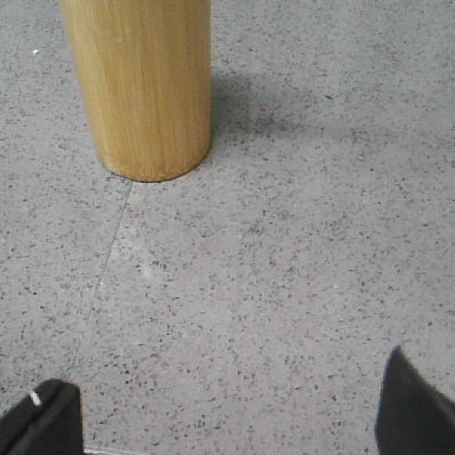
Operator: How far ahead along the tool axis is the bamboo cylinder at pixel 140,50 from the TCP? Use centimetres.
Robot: About 20.9 cm
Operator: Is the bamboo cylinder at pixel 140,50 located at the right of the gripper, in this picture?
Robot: No
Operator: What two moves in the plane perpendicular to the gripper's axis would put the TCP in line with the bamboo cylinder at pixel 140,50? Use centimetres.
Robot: 4.3 cm to the left / 7.0 cm up
